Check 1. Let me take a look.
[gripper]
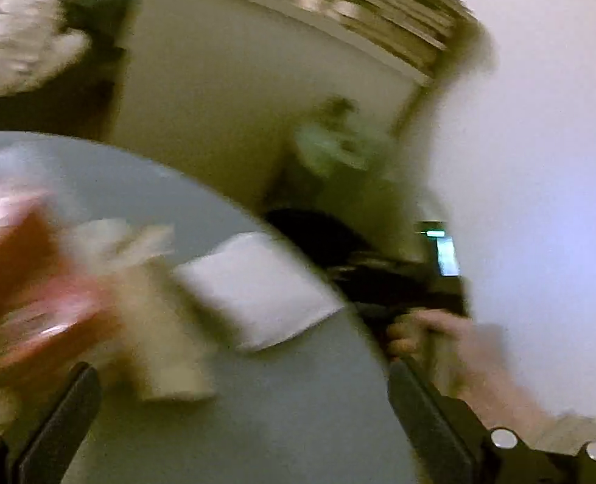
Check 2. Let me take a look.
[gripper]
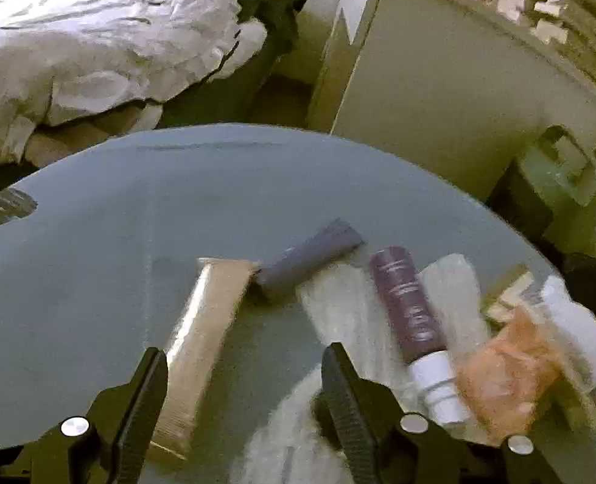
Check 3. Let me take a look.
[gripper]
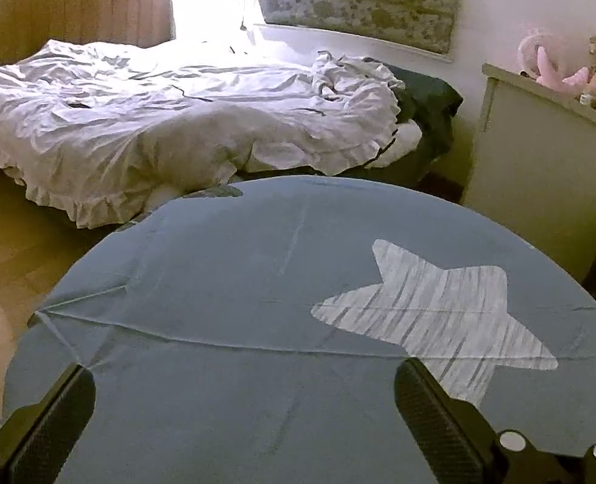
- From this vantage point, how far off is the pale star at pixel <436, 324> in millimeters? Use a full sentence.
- The estimated depth of the pale star at pixel <436, 324> from the camera is 292 millimetres.
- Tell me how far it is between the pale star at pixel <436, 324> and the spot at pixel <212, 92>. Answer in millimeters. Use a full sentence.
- The direct distance between the pale star at pixel <436, 324> and the spot at pixel <212, 92> works out to 1440 millimetres.
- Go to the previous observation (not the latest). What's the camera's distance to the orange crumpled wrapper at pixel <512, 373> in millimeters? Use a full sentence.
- The estimated depth of the orange crumpled wrapper at pixel <512, 373> from the camera is 188 millimetres.
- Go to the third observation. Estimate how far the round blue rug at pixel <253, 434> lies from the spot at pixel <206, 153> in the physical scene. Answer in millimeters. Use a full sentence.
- The round blue rug at pixel <253, 434> lies at a distance from the spot at pixel <206, 153> of about 509 millimetres.
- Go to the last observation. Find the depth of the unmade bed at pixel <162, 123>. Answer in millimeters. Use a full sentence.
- The distance from the camera to the unmade bed at pixel <162, 123> is 612 millimetres.
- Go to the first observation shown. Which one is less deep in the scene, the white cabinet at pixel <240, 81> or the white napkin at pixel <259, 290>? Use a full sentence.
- Of the white cabinet at pixel <240, 81> and the white napkin at pixel <259, 290>, the one in front from the camera's view is the white napkin.
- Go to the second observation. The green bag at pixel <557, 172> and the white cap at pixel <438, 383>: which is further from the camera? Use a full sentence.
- Comparing the white cap at pixel <438, 383> and the green bag at pixel <557, 172>, the more distant object is the green bag.
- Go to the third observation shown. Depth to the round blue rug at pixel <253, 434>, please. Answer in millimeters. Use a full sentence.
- The distance between the lens and the round blue rug at pixel <253, 434> is 191 millimetres.
